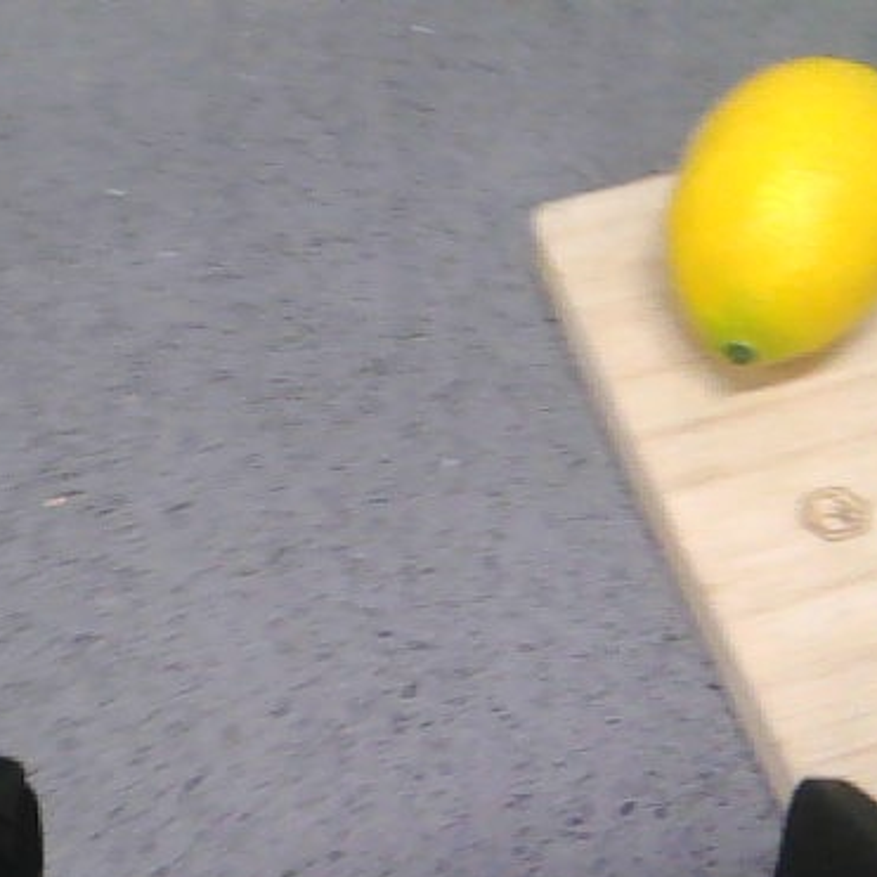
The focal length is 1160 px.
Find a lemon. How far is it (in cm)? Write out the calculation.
Location: (802, 187)
Edge pixels: (740, 362), (848, 59)
Apparent size = √((848 − 740)² + (362 − 59)²) = 322 px
Physical size ≈ 8.0 cm
Depth = focal length × physical size / apparent size = 1160 × 8.0 / 322 = 28.8 cm
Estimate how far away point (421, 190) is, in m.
0.393
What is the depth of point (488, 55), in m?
0.426
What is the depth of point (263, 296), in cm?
37.1
